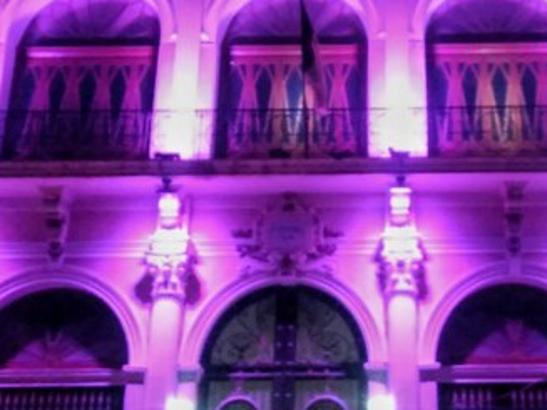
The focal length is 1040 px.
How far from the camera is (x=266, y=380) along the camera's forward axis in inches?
472

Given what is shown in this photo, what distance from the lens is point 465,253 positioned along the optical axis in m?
11.9

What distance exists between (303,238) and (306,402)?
6.04 ft

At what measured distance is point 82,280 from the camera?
483 inches

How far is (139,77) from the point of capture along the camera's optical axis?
535 inches

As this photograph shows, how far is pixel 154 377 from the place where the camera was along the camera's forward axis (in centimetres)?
1160

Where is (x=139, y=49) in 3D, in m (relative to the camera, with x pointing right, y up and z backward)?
(-1.73, 2.02, -13.69)

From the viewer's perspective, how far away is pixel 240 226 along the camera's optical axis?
1224 cm

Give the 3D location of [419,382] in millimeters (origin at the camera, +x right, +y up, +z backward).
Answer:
(1595, -1944, -11424)

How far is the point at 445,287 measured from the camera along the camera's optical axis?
11833 millimetres

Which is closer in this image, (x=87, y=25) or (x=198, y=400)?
(x=198, y=400)

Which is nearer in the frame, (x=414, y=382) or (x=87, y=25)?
(x=414, y=382)

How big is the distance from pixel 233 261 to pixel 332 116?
222 cm

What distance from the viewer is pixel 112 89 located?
13625 millimetres

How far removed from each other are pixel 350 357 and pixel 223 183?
8.06 feet

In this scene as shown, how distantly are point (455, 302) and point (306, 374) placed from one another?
1.88m

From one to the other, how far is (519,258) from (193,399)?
3997 mm

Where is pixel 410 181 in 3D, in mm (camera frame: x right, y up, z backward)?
(1550, 264, -11729)

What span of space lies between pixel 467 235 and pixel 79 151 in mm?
4867

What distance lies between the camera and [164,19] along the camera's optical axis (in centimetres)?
1338

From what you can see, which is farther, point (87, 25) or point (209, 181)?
point (87, 25)
